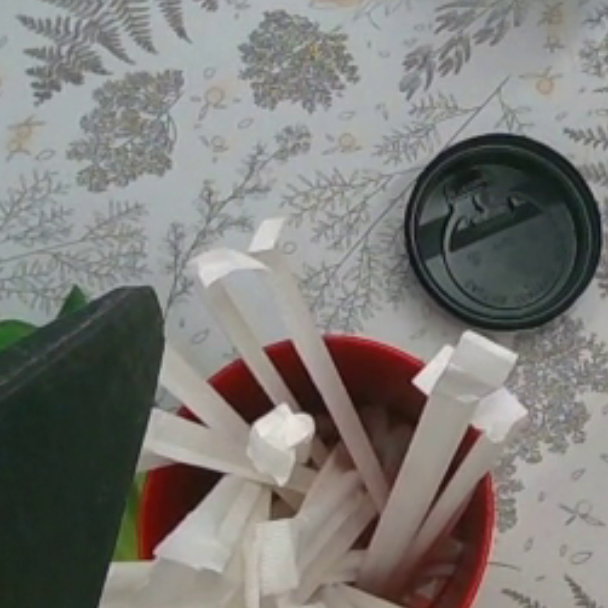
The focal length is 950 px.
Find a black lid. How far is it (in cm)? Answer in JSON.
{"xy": [502, 228], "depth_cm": 45.1}
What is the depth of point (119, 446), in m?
0.132
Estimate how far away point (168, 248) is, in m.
0.459
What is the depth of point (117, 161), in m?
0.472
